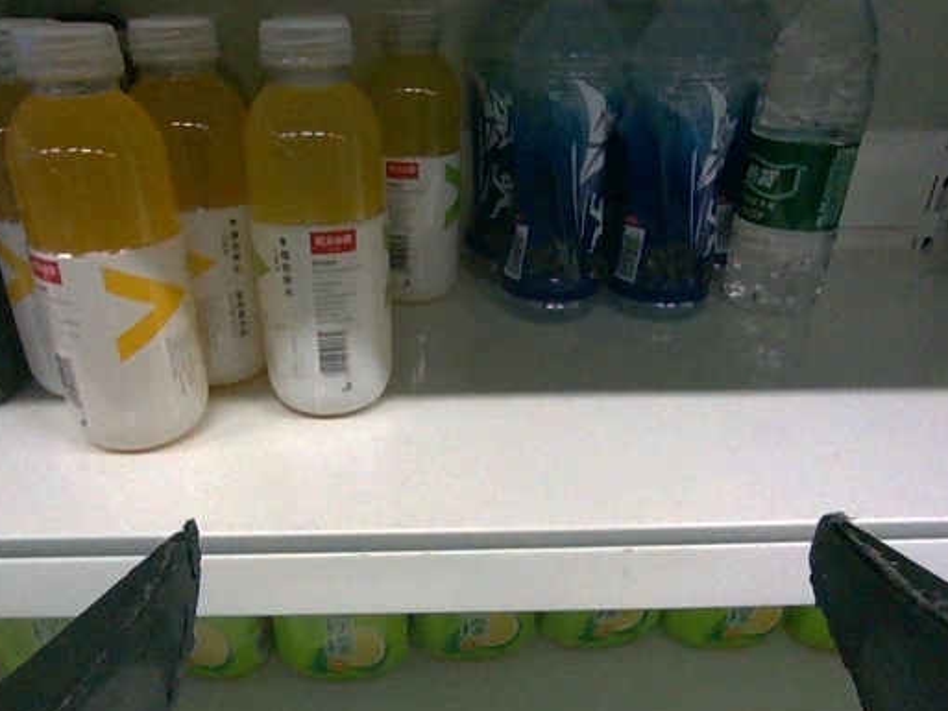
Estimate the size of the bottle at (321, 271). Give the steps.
True span ≈ 18.6 cm
Edge pixels: (305, 17), (331, 413)
Span in the image = √((331 - 305)² + (413 - 17)²) = 397 px
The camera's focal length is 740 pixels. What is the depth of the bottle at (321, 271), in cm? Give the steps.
Depth = focal length × true span / span in the image = 740 × 18.6 / 397 = 34.7 cm
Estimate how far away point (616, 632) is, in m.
0.560
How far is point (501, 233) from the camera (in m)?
0.533
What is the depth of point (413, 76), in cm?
45.8
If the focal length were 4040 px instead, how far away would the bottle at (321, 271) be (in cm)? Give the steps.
Depth = focal length × true span / span in the image = 4040 × 18.6 / 397 = 189.3 cm
